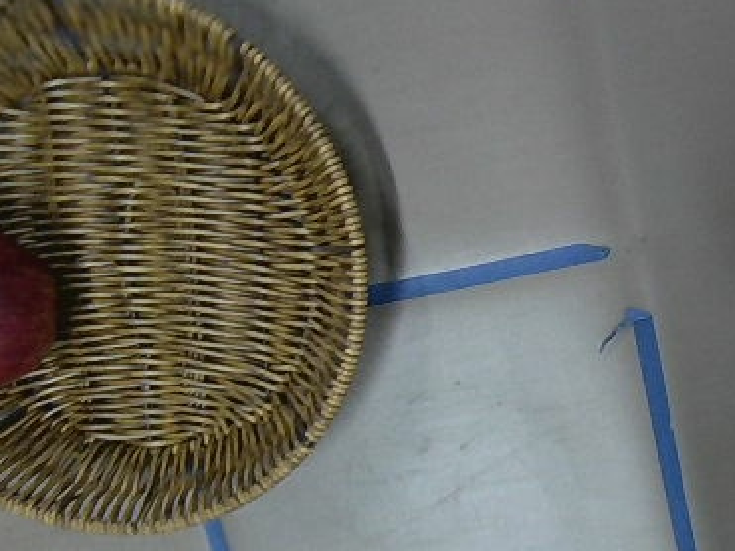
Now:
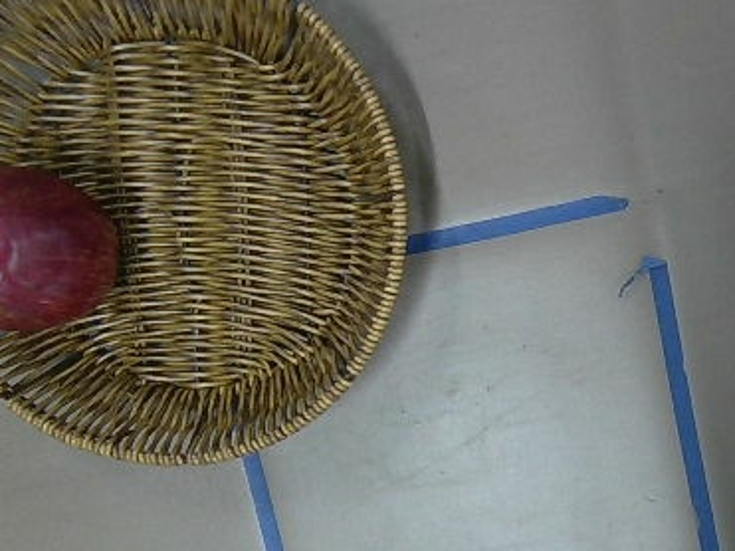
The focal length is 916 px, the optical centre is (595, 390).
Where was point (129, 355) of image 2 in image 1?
[76, 412]
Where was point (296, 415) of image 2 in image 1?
[253, 481]
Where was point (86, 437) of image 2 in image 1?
[28, 503]
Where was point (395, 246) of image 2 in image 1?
[355, 301]
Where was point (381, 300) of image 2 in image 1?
[343, 355]
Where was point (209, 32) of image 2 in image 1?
[148, 68]
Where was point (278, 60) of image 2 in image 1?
[225, 98]
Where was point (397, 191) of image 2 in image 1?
[355, 246]
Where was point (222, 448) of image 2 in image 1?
[175, 516]
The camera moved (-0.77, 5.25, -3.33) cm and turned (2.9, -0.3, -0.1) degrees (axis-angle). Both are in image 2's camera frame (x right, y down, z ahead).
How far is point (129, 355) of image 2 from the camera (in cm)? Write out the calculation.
Same point in image 1: (76, 412)
Lens distortion: small
Without the rotation = (76, 412) rotated by (-2.9, 0.3, 0.1) degrees = (81, 457)
Shift in y = 457 - 355 = 102 px
Pixels from centre = 457 - 390 = 67 px
Depth = (focal length × move down - pixels from centre × move ahead) / shift = (916 × 5.25 - 67 × (-3.33)) / 102 = (4809 - (-223.11)) / 102 = 5032.11 / 102 = 49.3 cm
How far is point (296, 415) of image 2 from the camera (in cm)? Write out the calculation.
Same point in image 1: (253, 481)
Lens distortion: small
Without the rotation = (253, 481) rotated by (-2.9, 0.3, 0.1) degrees = (256, 527)
Shift in y = 527 - 415 = 112 px
Pixels from centre = 527 - 390 = 137 px
Depth = (focal length × move down - pixels from centre × move ahead) / shift = (916 × 5.25 - 137 × (-3.33)) / 112 = (4809 - (-456.21)) / 112 = 5265.21 / 112 = 47.0 cm
